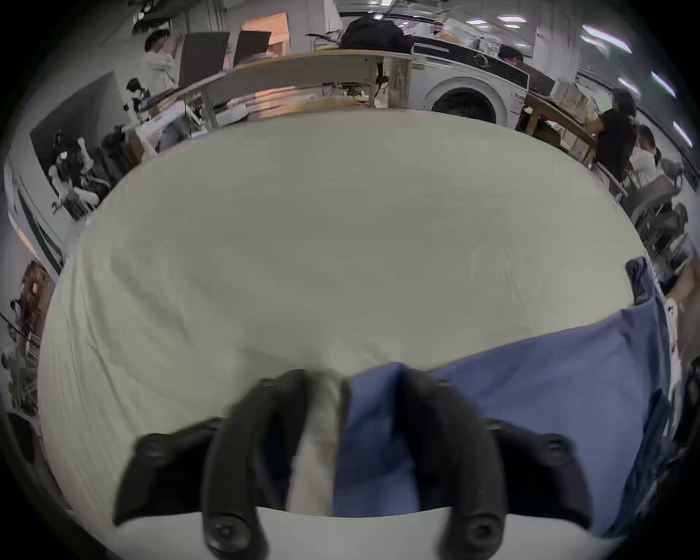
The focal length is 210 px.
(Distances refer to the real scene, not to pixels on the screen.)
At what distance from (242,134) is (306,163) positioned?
28.2 centimetres

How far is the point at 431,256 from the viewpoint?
145mm

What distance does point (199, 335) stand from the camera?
0.377 feet

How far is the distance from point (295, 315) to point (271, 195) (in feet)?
0.444

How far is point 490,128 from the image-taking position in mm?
396

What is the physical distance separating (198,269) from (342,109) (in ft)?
1.691

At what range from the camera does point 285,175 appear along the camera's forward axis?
0.213 metres

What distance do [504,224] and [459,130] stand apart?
0.332 meters

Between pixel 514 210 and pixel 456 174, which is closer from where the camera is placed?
pixel 514 210

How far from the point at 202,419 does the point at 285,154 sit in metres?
0.309

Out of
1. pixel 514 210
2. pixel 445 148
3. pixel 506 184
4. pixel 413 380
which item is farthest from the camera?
pixel 445 148

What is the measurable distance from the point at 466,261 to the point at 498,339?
0.063m

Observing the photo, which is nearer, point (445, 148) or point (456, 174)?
point (456, 174)

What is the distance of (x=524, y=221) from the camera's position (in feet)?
0.558

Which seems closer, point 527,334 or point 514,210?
point 527,334

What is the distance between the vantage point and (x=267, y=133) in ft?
1.063

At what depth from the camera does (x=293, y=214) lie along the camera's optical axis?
0.564 ft

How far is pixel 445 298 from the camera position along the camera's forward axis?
12.6 cm

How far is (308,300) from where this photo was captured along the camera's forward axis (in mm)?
128

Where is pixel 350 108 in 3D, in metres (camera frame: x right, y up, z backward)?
(0.002, 0.450, -0.422)

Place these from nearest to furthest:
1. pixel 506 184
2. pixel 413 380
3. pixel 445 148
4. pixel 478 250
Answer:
pixel 413 380
pixel 478 250
pixel 506 184
pixel 445 148

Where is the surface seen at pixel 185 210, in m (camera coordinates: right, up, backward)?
(-0.201, 0.087, -0.193)

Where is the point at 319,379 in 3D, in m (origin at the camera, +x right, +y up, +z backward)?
(-0.017, -0.053, -0.103)
